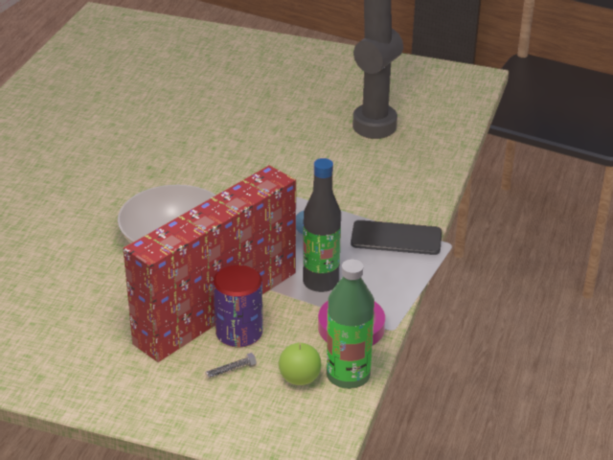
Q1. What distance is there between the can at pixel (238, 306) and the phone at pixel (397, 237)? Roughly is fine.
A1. 0.4 m

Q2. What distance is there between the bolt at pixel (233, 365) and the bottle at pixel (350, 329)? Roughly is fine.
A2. 0.2 m

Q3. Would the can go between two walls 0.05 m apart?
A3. no

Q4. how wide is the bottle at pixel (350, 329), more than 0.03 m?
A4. yes

